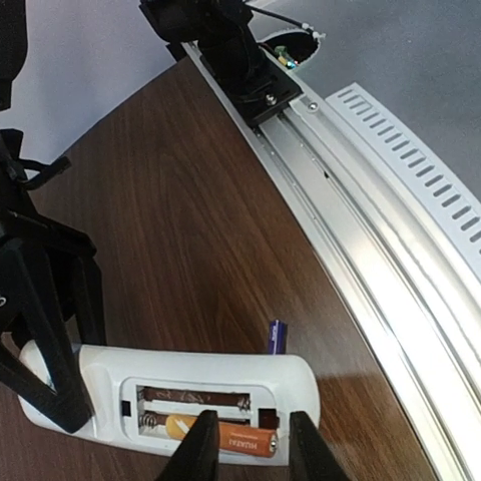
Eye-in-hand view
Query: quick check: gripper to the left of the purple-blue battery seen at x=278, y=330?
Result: yes
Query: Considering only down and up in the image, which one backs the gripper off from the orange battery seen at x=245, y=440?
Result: up
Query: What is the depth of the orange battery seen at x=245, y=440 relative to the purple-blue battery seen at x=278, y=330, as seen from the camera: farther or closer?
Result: closer
